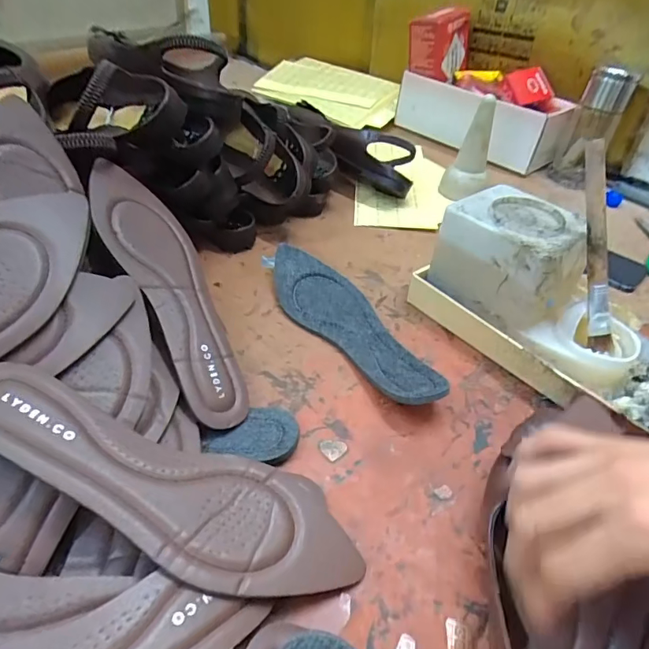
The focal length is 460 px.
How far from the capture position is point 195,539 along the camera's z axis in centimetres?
26.2

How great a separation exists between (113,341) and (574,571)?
30.8 centimetres

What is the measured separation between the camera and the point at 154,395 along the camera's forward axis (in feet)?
1.114

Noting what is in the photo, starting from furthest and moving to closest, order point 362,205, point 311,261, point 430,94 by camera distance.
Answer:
point 430,94 > point 362,205 > point 311,261

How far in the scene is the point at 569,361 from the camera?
0.418 m

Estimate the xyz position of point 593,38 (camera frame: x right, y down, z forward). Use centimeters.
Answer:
(45.2, -48.1, 77.9)

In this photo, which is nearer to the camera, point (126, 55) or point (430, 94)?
point (126, 55)

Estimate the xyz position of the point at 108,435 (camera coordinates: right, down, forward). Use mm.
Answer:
(-131, 67, 280)

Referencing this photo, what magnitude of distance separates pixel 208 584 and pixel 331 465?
12.7 centimetres

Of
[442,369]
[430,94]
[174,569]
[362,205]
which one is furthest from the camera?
[430,94]

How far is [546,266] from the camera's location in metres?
0.385

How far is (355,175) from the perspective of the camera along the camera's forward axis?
26.71 inches

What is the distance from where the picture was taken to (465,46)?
2.757 feet

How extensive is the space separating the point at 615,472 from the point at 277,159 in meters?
0.493

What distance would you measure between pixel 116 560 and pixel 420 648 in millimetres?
183

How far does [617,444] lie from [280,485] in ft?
0.665

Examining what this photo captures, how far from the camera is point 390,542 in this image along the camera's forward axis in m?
0.314

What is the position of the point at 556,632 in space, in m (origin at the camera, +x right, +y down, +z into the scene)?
(0.116, 0.154, 0.231)

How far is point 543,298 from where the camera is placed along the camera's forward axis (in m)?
0.412

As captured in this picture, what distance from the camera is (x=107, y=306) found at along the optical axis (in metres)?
0.334

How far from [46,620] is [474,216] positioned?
41.6 cm

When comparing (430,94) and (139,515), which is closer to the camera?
(139,515)

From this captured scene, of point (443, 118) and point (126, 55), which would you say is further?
point (443, 118)
